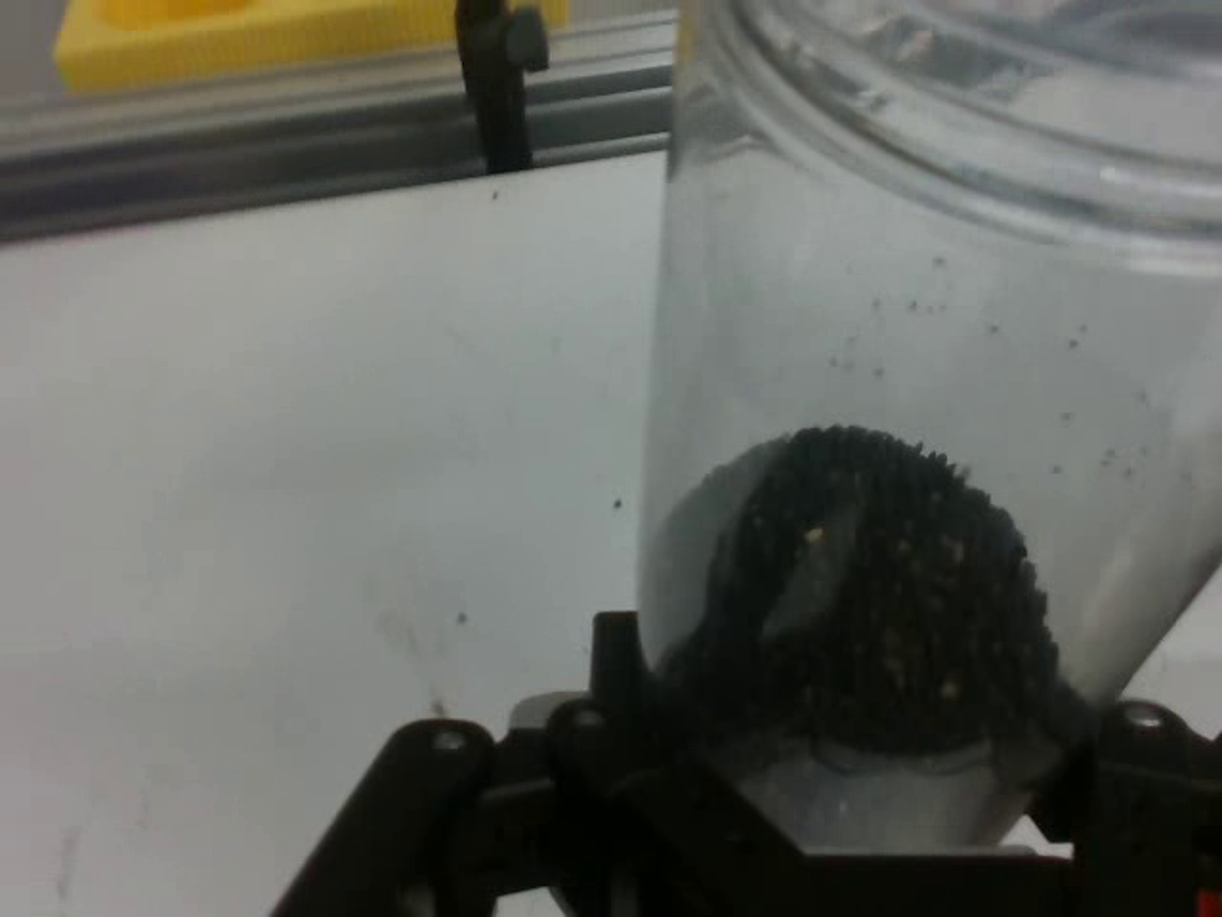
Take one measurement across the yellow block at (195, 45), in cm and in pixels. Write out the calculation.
Actual size ≈ 20.7 cm
Edges: (56, 45), (409, 45)
Size in the image = 409 - 56 = 353 px
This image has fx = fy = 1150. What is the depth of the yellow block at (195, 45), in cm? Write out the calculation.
Depth = focal length * actual size / size in the image = 1150 * 20.7 / 353 = 67.4 cm
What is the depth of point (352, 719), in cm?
36.8
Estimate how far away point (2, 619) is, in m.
0.413
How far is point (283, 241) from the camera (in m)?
0.526
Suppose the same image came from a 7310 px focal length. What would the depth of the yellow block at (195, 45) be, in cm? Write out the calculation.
Depth = focal length * actual size / size in the image = 7310 * 20.7 / 353 = 428.7 cm
